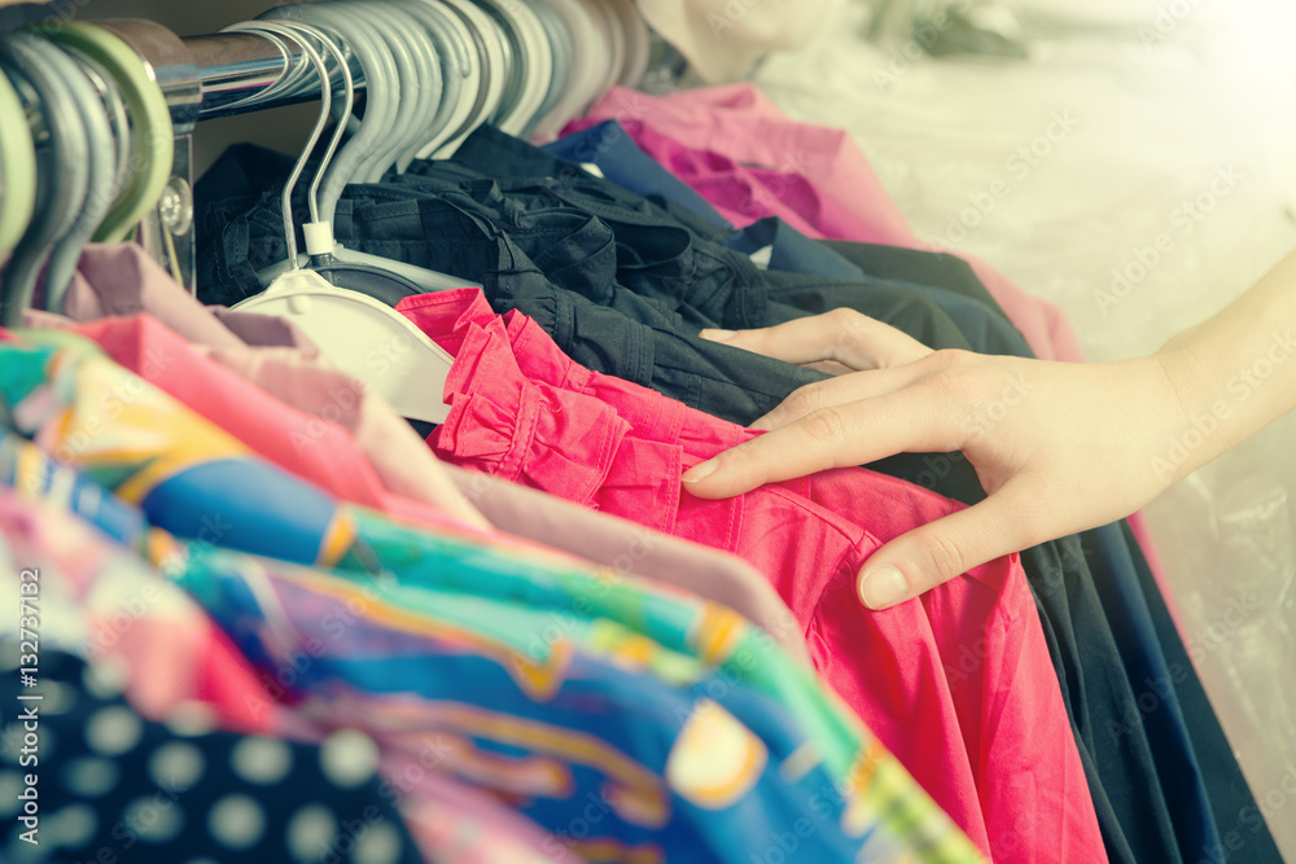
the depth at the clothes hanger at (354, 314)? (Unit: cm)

38.5 cm

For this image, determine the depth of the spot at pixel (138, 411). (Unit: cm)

23.7 cm

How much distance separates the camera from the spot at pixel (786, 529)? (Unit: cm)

36.9 cm

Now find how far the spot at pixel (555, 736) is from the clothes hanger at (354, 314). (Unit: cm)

20.8 cm

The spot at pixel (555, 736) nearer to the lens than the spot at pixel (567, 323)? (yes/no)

yes

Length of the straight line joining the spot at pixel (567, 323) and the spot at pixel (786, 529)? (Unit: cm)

10.9 cm

